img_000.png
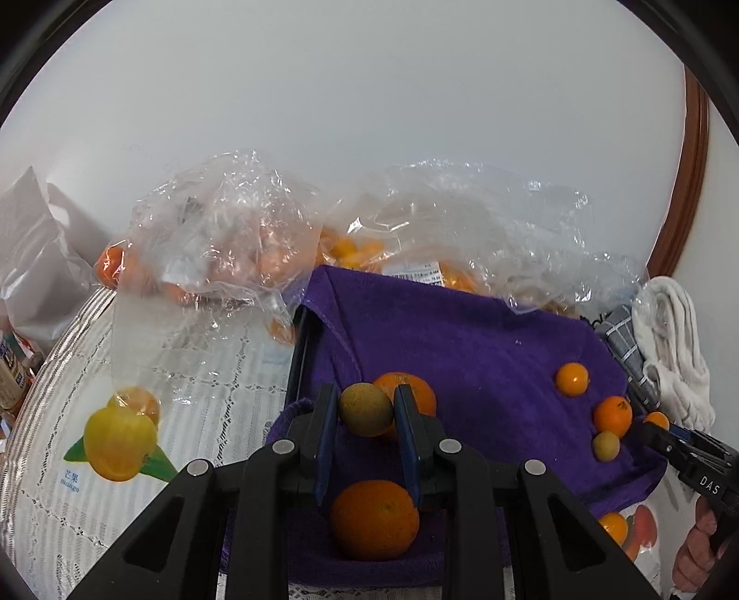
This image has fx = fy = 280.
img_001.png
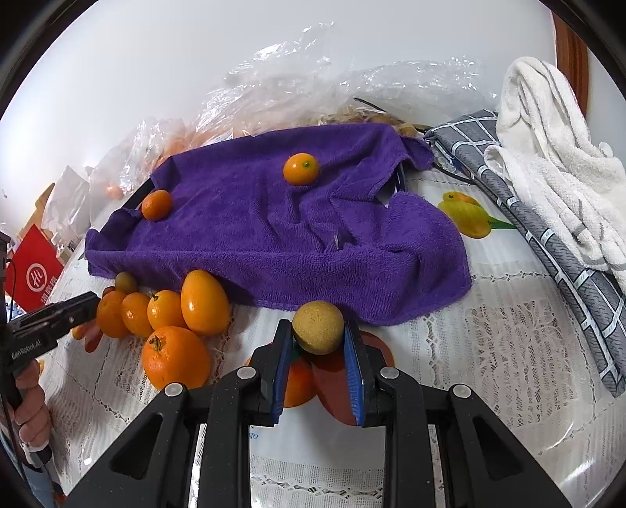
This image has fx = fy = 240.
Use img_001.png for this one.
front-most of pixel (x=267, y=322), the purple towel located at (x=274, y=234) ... pixel (x=267, y=322)
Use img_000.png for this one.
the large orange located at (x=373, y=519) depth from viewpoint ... 3.6in
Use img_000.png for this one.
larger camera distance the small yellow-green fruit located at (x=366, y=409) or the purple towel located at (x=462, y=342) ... the purple towel
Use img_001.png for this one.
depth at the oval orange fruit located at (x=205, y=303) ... 4.9in
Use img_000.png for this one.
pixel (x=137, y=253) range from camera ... 6.8in
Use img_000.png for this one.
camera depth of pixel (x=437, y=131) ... 10.1in
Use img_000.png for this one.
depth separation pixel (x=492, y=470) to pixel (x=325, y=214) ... 8.2in
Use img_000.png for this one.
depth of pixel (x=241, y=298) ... 7.5in
